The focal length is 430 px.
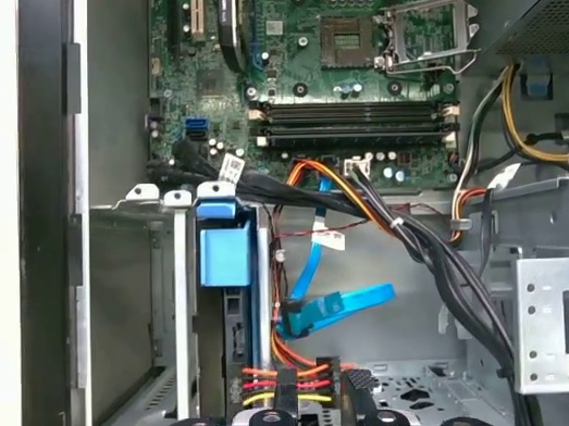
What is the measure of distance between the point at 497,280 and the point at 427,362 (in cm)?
8.8

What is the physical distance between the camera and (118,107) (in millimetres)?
281

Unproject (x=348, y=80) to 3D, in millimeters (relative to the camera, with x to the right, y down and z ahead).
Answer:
(51, -105, 344)

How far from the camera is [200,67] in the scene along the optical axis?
347 mm

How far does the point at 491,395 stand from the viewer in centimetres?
29.1

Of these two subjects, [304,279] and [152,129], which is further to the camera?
[152,129]

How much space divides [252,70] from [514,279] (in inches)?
9.71

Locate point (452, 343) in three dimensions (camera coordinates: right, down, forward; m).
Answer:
(0.138, 0.108, 0.348)

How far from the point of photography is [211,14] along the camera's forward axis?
348mm

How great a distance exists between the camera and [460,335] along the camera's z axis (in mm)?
291

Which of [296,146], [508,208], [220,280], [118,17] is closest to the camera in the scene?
[220,280]

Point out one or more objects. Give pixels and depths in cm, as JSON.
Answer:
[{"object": "disk", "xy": [233, 338], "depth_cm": 20.2}]

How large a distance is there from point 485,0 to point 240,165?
0.212m

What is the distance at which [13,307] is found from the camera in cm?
35.9

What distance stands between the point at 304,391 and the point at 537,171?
9.15 inches

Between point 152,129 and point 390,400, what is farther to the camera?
point 152,129

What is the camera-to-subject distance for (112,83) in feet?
0.900

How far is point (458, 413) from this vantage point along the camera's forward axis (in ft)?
0.859
